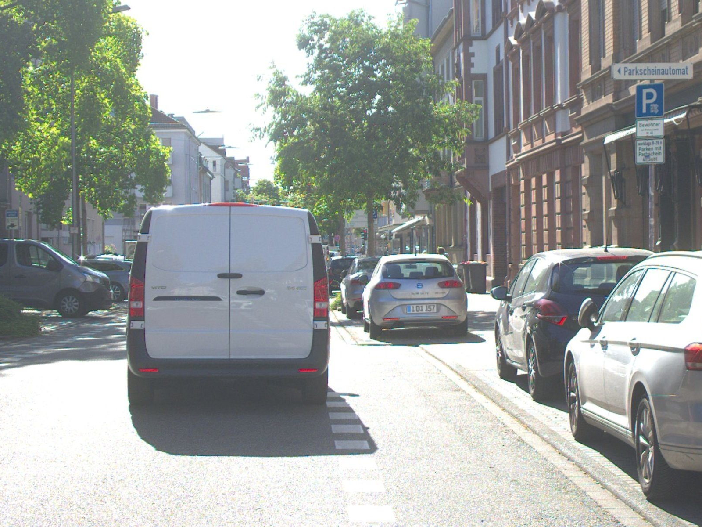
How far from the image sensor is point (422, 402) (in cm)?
1459

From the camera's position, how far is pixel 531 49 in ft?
145

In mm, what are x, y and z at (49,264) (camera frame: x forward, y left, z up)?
(37371, 7473, -24)

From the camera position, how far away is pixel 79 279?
3740cm

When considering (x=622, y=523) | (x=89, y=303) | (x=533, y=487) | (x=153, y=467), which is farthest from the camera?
(x=89, y=303)

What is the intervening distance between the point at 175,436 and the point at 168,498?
2992 millimetres

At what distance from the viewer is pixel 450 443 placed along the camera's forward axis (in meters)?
11.6

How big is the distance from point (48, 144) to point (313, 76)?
9227 mm

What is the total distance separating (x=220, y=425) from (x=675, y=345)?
5128 millimetres

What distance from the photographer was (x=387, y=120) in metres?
38.0

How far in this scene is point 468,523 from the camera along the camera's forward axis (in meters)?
8.23

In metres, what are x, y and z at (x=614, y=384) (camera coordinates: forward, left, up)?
(10.68, -1.87, -0.86)

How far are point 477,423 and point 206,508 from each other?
183 inches

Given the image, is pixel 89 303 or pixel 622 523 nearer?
pixel 622 523

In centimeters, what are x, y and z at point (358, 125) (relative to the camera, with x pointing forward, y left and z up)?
(4086, -19, 371)

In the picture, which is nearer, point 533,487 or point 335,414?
point 533,487

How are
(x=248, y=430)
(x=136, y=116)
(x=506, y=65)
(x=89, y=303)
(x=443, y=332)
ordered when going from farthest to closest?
(x=506, y=65) → (x=136, y=116) → (x=89, y=303) → (x=443, y=332) → (x=248, y=430)

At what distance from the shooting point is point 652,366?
28.9ft

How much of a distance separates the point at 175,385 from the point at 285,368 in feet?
4.06

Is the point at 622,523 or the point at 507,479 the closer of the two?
the point at 622,523

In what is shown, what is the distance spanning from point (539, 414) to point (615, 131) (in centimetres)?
1953

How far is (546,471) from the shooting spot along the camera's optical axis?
10301 mm

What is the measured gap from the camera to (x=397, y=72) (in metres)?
38.7
